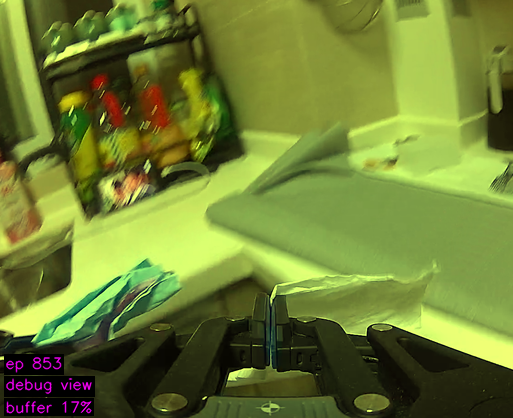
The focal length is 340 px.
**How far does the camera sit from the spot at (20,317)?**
About 0.390 m.

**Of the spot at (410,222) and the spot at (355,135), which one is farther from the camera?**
The spot at (355,135).

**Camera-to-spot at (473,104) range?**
About 0.575 m.

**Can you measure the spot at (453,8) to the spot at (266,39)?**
About 0.376 m.

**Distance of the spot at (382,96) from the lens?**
About 0.651 m.

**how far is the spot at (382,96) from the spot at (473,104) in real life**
About 0.196 m.

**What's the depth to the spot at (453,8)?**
About 0.495 m.

